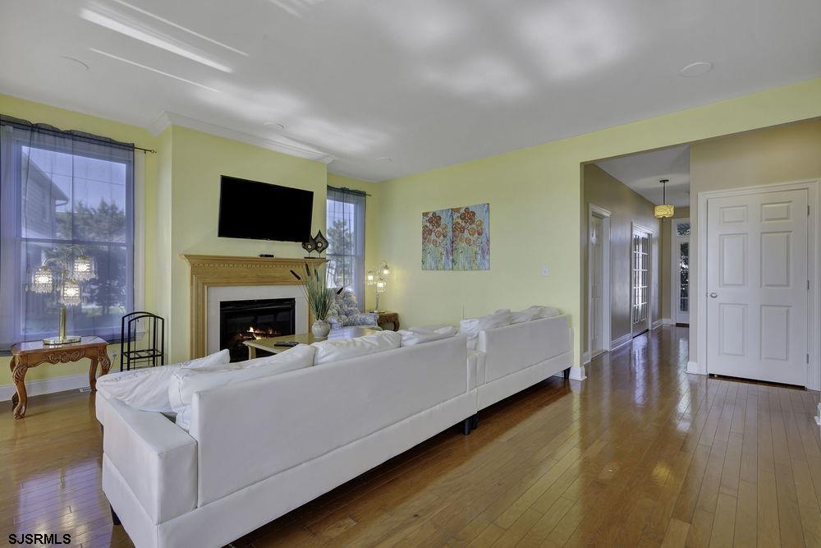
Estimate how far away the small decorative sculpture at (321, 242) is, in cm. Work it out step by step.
Edges: (319, 229), (323, 254)
Real span ≈ 33.4 cm
Span in pixels = √((323 − 319)² + (254 − 229)²) = 25 px
Focal length ≈ 360 px
Distance from the camera = focal length × real span ÷ span in pixels = 360 × 33.4 ÷ 25 = 481.0 cm
